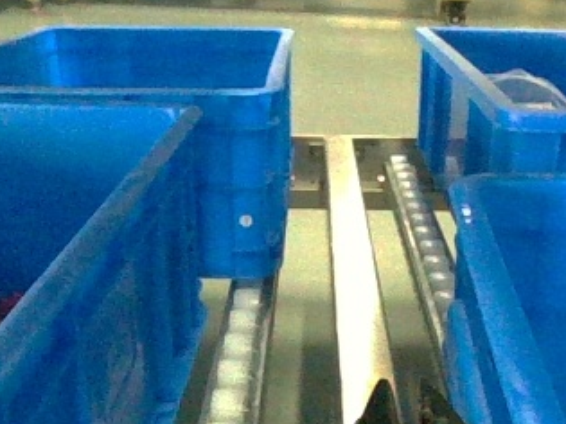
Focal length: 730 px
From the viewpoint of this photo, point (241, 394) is 48.6 cm away.
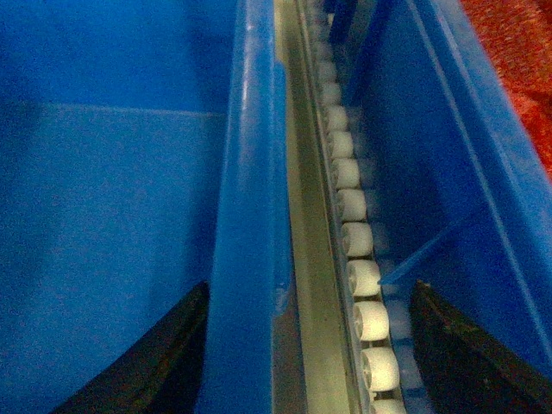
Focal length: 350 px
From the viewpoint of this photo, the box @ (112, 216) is 26.3 cm away.
